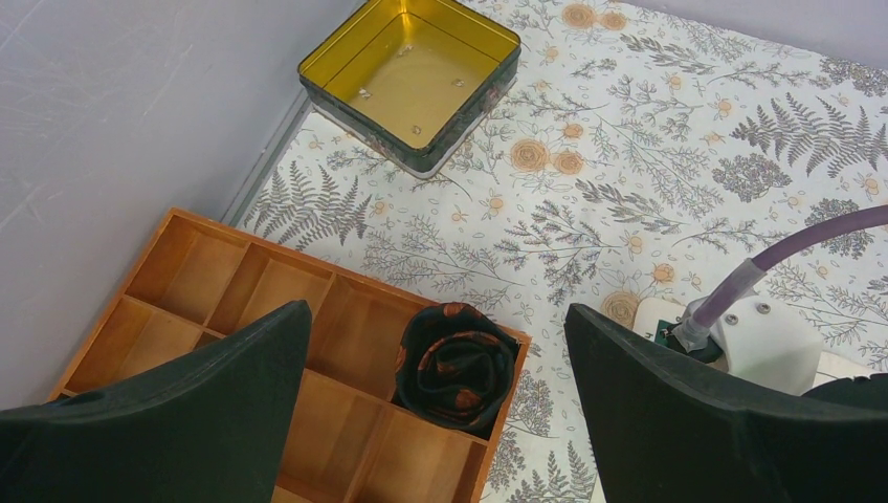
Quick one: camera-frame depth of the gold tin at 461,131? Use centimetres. Close to 45.9 cm.
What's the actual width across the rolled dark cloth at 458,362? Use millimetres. About 87 mm.
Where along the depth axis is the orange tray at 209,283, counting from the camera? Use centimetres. 42.7 cm from the camera.
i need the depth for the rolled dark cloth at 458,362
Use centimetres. About 34.8 cm.
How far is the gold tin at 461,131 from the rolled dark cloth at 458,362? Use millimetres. Close to 237 mm.
